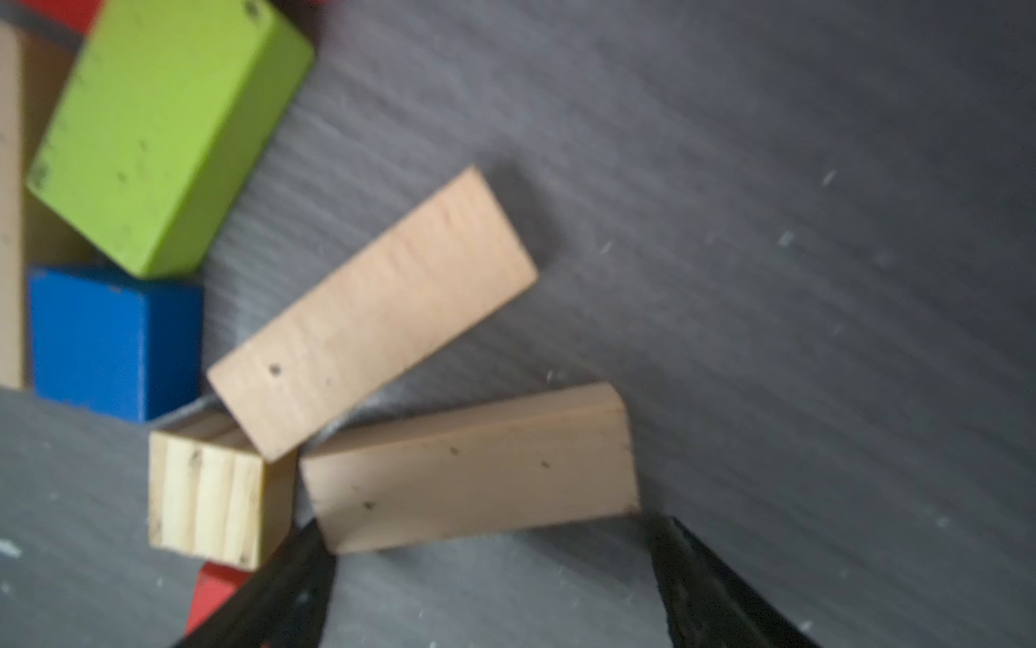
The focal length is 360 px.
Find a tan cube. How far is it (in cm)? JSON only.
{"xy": [221, 498], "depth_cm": 9.0}
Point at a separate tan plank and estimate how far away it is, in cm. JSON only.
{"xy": [448, 266], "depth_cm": 7.4}
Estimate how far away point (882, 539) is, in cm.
8.9
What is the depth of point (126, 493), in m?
0.108
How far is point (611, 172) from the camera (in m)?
0.080
